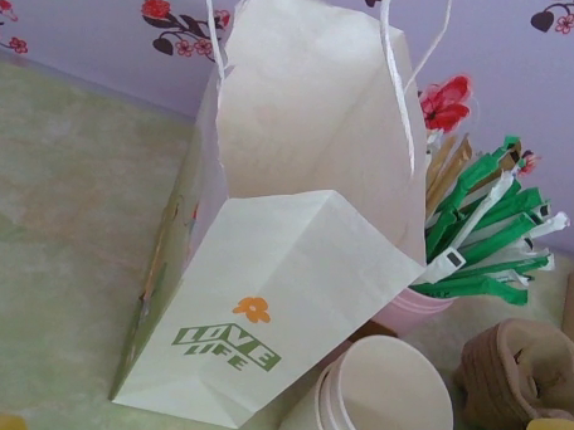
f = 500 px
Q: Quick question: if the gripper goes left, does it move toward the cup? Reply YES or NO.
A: NO
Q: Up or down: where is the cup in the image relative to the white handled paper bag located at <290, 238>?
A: Down
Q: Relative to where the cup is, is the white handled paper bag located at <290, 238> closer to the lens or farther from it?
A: Closer
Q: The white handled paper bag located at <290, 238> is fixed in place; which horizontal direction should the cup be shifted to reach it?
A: Left
